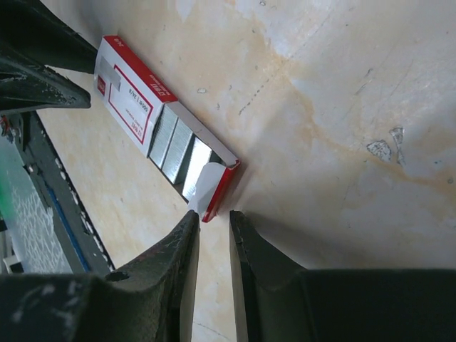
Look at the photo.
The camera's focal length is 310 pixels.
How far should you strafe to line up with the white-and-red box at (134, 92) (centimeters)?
left: 4.5 centimeters
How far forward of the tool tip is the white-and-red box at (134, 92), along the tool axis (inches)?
around 2.5 inches
